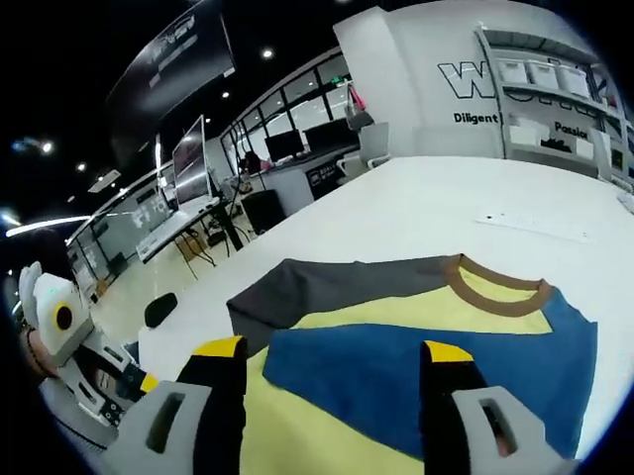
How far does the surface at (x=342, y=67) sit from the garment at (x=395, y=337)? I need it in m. 3.905
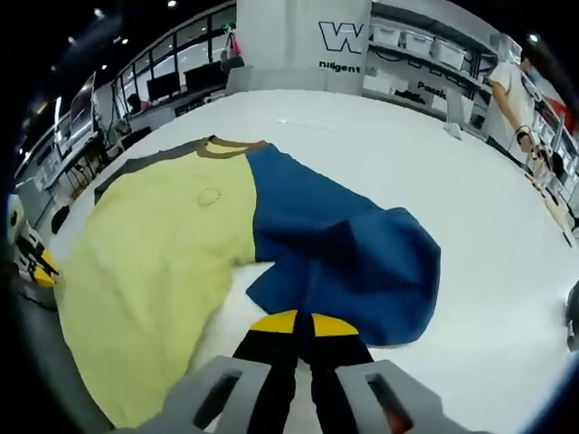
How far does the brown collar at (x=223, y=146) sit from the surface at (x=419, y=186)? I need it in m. 0.318
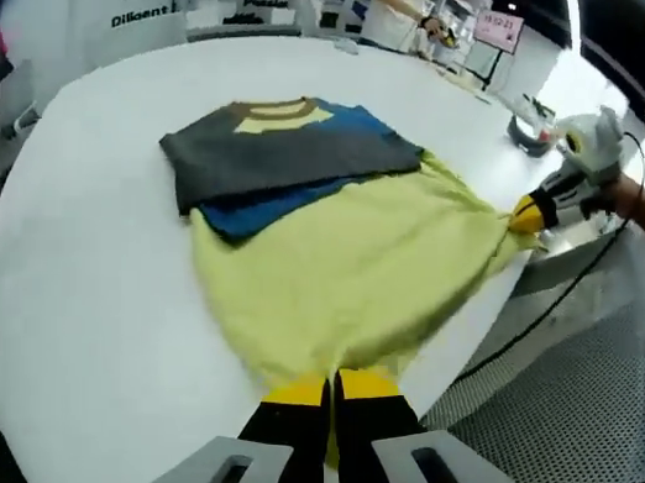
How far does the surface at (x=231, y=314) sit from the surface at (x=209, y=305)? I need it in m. 0.019
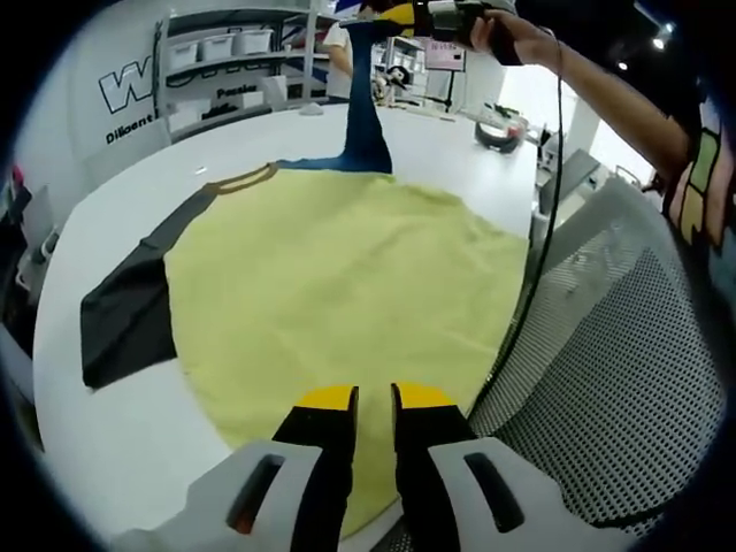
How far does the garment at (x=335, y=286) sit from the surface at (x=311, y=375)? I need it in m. 0.077
